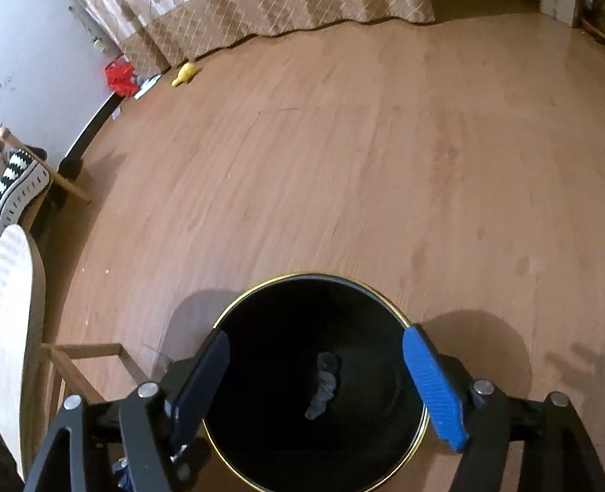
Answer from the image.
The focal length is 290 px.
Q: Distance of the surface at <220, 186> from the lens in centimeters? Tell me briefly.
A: Estimated at 77.6 cm.
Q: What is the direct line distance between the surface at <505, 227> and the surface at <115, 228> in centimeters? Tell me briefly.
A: My estimate is 118.3 cm.
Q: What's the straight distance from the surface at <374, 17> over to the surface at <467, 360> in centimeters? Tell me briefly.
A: roughly 140.4 cm
